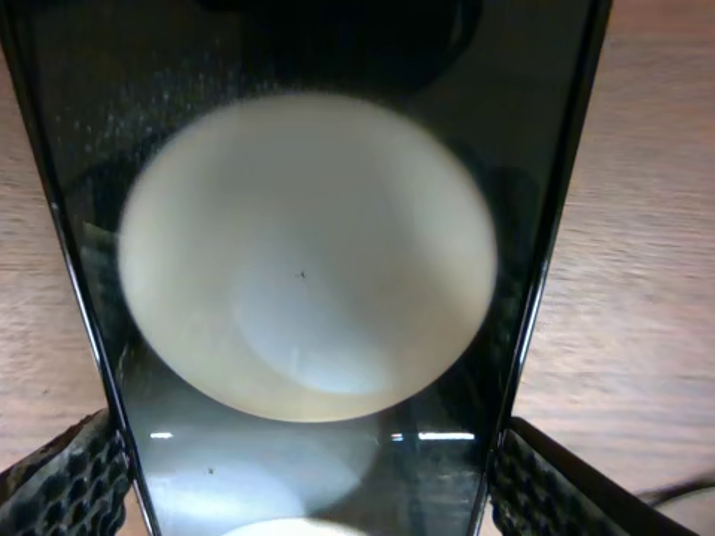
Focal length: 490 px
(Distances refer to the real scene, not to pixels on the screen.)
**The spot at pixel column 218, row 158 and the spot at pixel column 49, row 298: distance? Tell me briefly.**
I'd say 12.0 centimeters.

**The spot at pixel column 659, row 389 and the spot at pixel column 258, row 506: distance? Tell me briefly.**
I'd say 17.7 centimeters.

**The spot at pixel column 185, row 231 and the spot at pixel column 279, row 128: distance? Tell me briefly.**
I'd say 2.0 centimeters.

